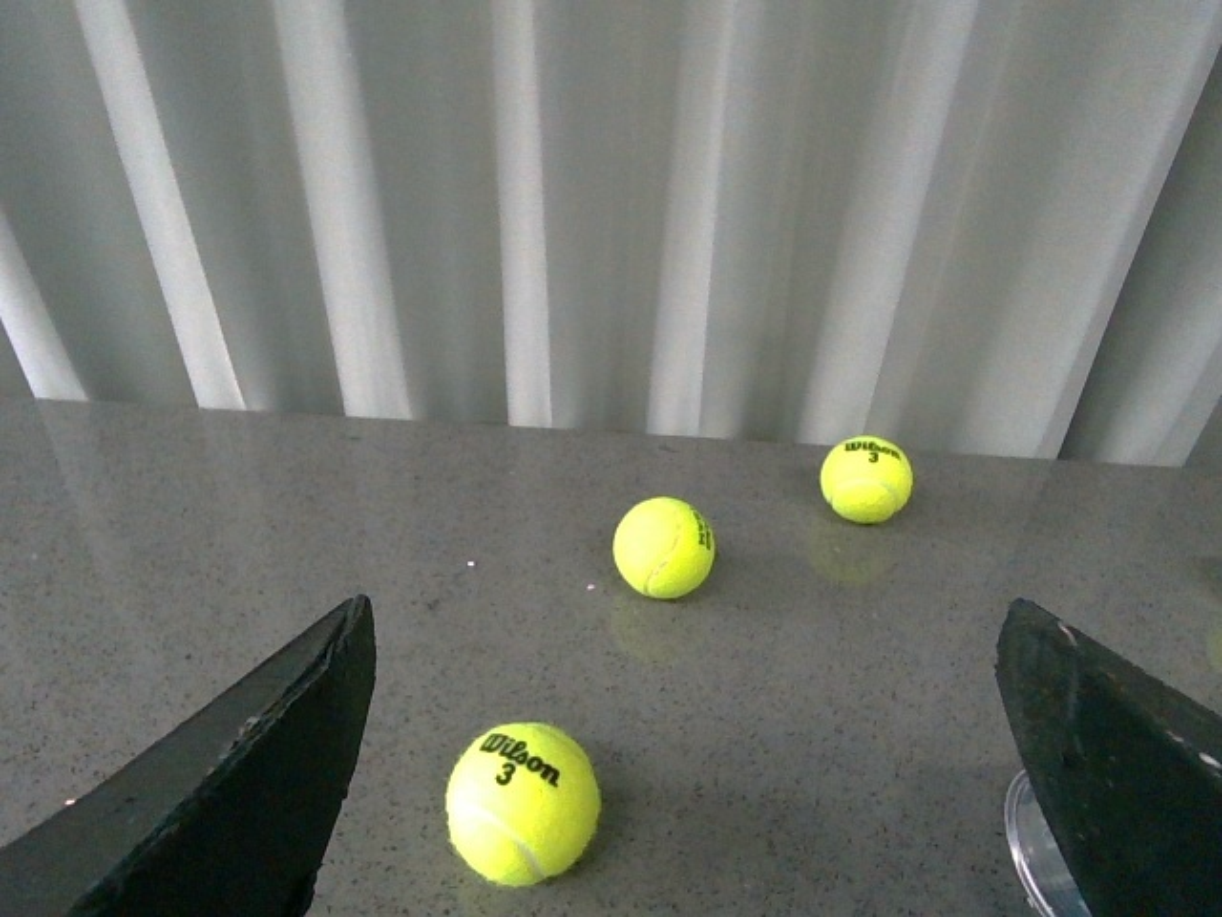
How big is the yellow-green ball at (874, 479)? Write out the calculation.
Actual size ≈ 6.8 cm
Endpoints: (821, 479), (913, 479)
Apparent size = 913 - 821 = 92 px
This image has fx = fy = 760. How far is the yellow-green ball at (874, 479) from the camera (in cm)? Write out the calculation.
Distance from the camera = focal length * actual size / apparent size = 760 * 6.8 / 92 = 56.2 cm
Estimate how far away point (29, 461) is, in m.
0.614
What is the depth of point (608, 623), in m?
0.489
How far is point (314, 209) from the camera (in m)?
0.616
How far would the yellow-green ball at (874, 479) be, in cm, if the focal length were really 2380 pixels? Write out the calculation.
Distance from the camera = focal length * actual size / apparent size = 2380 * 6.8 / 92 = 175.9 cm
